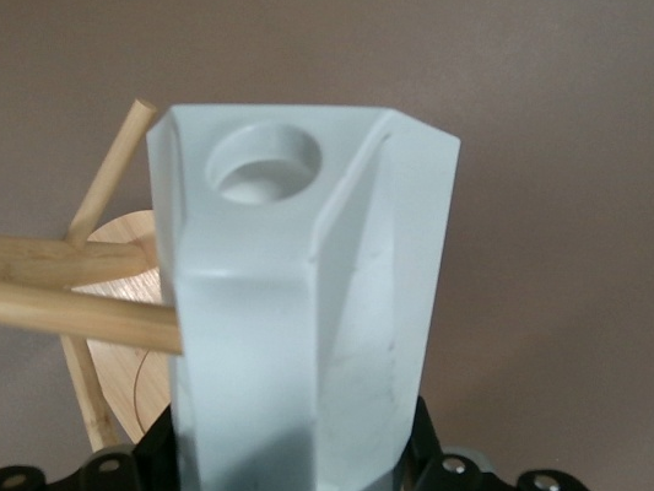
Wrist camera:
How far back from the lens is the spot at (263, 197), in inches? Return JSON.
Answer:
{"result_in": 3.9}
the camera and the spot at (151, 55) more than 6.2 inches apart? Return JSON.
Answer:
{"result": true}
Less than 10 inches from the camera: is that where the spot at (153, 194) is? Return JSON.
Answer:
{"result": true}
